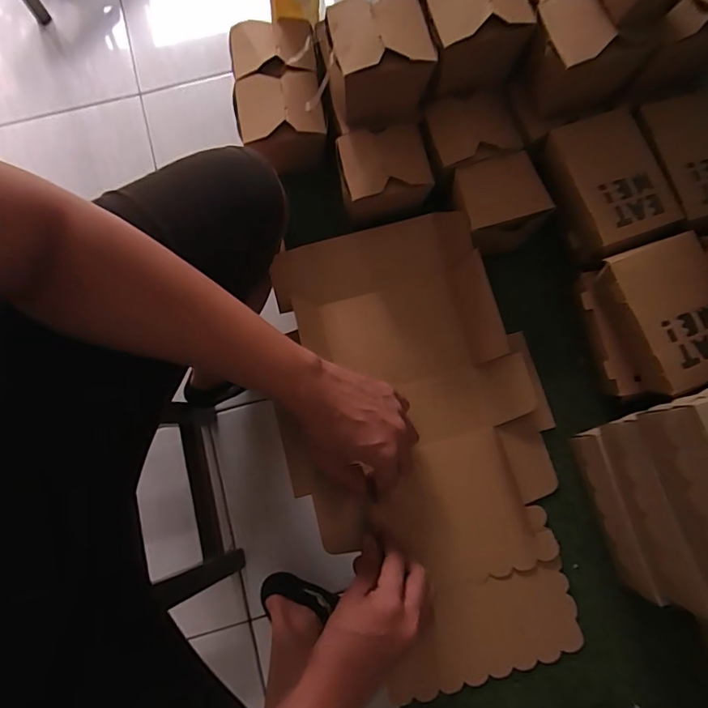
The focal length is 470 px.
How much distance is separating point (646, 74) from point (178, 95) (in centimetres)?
106.6

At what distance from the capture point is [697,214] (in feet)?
1.64

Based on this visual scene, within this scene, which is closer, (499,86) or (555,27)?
(555,27)

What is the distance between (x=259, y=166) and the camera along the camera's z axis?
50.0 centimetres

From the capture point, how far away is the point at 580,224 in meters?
0.53

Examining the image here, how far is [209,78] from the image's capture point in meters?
1.18

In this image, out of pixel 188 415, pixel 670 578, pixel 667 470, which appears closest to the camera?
pixel 667 470

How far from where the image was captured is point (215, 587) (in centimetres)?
91.8

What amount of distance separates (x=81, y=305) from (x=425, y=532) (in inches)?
16.10

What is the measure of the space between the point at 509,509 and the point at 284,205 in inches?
16.93

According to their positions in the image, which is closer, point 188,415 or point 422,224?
point 422,224

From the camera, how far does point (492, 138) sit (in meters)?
0.54

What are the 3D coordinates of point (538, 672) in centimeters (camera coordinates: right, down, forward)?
(19.5, 33.7, 49.8)

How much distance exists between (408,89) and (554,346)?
0.34 metres

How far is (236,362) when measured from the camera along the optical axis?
0.41 meters

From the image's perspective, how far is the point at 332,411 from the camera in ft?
1.42

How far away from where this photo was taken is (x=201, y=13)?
5.156ft

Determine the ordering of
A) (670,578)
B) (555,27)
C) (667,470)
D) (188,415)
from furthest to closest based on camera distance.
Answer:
(188,415)
(555,27)
(670,578)
(667,470)

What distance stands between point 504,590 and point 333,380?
30.6 cm

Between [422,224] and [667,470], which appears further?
[422,224]

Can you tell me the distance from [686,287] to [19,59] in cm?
171.3

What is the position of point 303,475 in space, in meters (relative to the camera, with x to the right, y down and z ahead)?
(-0.055, 0.133, 0.512)

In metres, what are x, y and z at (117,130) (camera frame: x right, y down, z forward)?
(-0.610, -0.574, 1.211)
